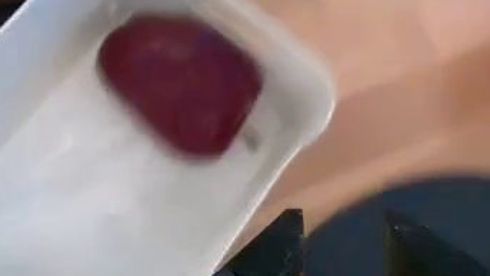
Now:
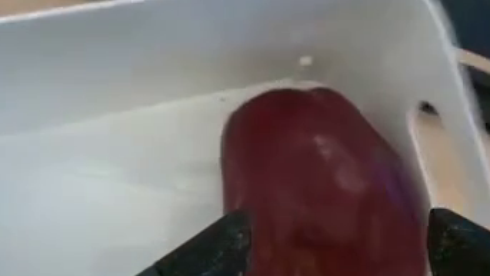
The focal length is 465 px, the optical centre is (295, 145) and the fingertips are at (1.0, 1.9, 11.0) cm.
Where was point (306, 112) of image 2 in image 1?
[135, 35]
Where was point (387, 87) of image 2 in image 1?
out of view
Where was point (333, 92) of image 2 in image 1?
[137, 18]
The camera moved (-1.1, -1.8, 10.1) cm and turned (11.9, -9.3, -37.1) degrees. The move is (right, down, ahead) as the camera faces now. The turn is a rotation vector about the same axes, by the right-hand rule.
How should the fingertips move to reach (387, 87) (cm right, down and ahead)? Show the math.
Same point in image 1: out of view, so can't triangulate
Depth ≈ 17.9 cm
Right of the camera = (x - centre x) · depth / focal length = (387 - 295) · 17.9 / 465 = 3.5 cm
Down from the camera = (y - centre y) · depth / focal length = (87 - 145) · 17.9 / 465 = -2.2 cm
Offset = (right, down, depth) - fingertips = (3.5, -2.2, 17.9) - (1.0, 1.9, 11.0) = (2.5, -4.1, 6.9) cm
If I closed now, would that point be between the fingertips? no
